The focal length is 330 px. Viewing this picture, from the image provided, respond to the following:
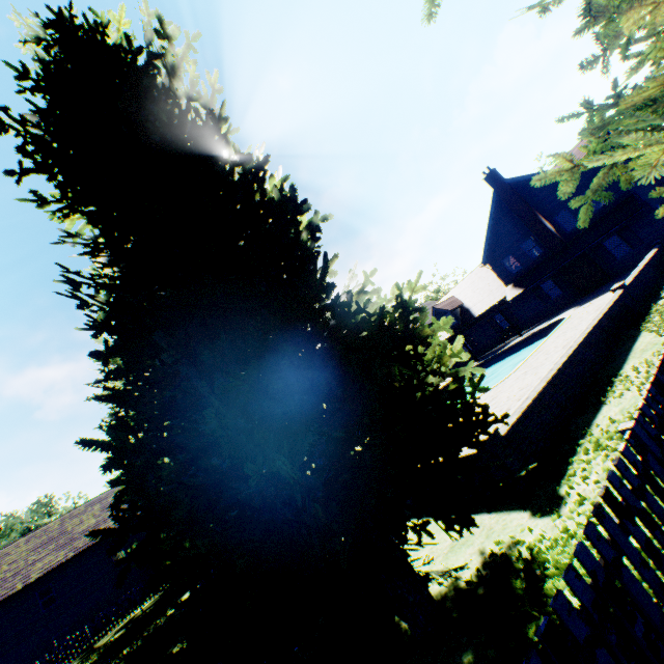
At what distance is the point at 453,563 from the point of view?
17.3 feet

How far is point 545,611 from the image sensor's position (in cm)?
348

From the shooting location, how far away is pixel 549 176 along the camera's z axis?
3.16 meters

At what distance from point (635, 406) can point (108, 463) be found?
26.8ft

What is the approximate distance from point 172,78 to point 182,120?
0.79m

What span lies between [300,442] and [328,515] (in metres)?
0.74

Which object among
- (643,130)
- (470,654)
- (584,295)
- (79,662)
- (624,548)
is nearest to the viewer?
(624,548)

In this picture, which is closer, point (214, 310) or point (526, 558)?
point (214, 310)

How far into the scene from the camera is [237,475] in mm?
3625

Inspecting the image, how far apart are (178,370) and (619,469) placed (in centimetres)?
473

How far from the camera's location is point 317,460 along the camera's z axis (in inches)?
191

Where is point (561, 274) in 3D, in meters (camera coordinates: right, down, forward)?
(17.70, -4.44, 25.58)

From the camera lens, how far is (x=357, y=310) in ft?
15.3

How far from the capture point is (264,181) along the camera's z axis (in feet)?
16.0

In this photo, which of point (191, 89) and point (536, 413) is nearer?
point (191, 89)

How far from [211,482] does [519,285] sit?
30485 millimetres

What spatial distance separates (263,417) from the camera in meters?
3.82

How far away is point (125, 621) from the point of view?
842 inches

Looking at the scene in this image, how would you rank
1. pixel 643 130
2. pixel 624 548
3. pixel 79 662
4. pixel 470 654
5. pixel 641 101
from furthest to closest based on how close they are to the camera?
pixel 79 662 > pixel 470 654 > pixel 643 130 > pixel 641 101 > pixel 624 548

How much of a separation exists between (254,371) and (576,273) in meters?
29.1

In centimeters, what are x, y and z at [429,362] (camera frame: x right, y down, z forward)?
(142, 45, 488)

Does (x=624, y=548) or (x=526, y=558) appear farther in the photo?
(x=526, y=558)

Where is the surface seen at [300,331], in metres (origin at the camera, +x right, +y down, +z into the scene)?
(-0.42, -0.01, 4.41)
